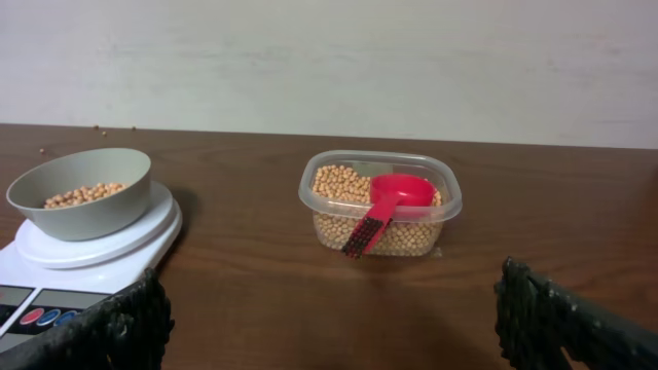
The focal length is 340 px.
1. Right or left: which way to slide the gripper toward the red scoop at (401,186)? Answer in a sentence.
In this image, the red scoop at (401,186) sits on the gripper's right.
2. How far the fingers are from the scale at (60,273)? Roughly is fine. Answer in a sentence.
The scale is located 31 centimetres from the end effector's fingertips.
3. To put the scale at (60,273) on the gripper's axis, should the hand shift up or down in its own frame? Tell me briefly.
The gripper should go down.
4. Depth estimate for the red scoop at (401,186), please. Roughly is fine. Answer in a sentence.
The distance from the camera to the red scoop at (401,186) is 36 centimetres.
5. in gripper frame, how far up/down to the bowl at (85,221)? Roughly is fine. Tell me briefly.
Move the gripper 8 centimetres down.
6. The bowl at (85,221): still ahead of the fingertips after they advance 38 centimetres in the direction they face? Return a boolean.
False
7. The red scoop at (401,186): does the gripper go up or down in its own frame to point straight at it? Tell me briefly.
Go down.
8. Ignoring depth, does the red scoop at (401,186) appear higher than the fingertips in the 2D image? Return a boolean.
True.
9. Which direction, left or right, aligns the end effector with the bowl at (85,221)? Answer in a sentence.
With respect to the fingers, the bowl at (85,221) is located on the left.
